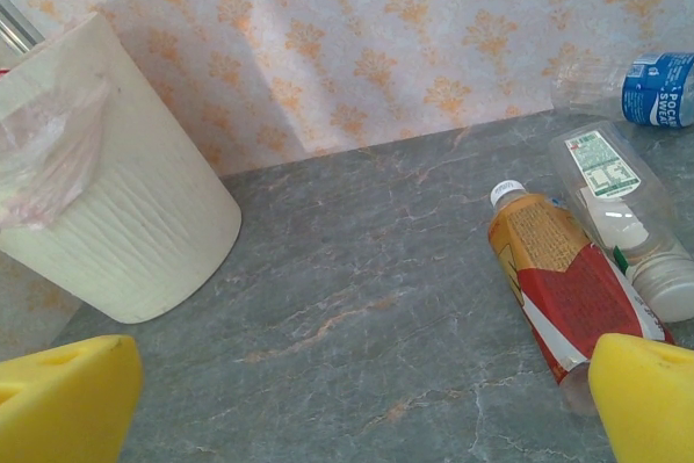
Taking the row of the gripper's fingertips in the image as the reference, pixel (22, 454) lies below it.
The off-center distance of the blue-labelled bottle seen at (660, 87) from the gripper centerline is 24.9 cm right.
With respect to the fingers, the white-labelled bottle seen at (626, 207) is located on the right.
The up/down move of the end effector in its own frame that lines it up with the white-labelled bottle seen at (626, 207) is 7.5 cm down.
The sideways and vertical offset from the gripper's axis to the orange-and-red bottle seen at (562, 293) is 11.9 cm right and 10.4 cm down.
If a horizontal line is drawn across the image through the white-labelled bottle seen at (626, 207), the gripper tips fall below it.
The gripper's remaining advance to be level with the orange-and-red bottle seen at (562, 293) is 14.7 cm.
